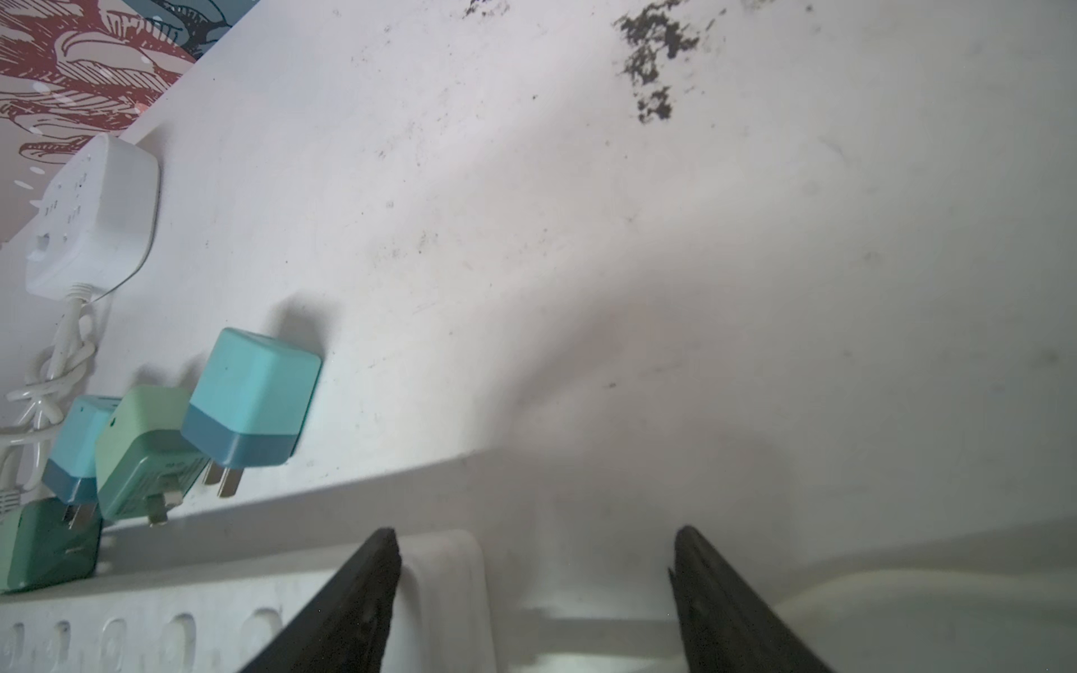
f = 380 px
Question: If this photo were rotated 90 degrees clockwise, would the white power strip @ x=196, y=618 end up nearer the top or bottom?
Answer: top

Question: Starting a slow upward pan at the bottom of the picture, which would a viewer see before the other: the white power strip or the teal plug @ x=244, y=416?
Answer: the white power strip

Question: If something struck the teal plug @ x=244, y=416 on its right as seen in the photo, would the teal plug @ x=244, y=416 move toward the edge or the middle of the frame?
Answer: the edge

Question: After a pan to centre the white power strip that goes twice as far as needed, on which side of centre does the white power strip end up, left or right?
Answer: right

